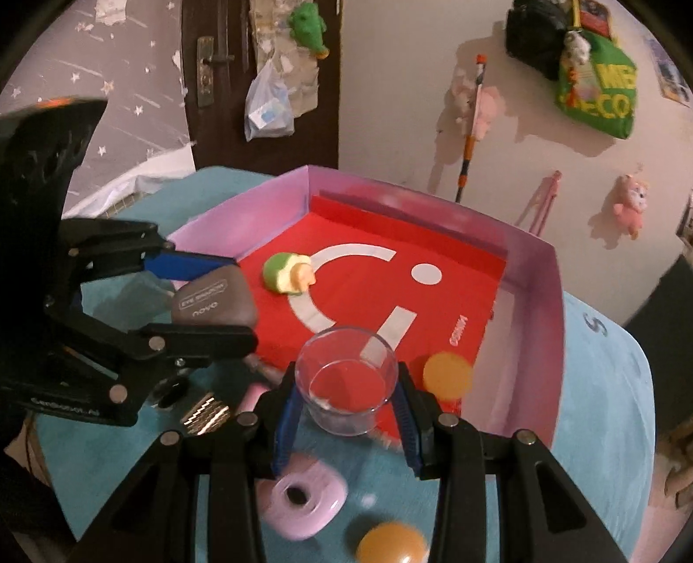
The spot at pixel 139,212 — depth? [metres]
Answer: Looks like 0.421 m.
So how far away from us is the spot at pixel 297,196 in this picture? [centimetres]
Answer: I'd estimate 33.8 cm.
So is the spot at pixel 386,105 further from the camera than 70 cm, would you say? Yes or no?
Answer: Yes
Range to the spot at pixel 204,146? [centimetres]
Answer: It's roughly 73.0 cm from the lens.
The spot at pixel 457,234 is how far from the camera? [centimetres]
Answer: Around 27.4 cm.
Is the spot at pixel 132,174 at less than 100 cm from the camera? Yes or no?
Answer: Yes
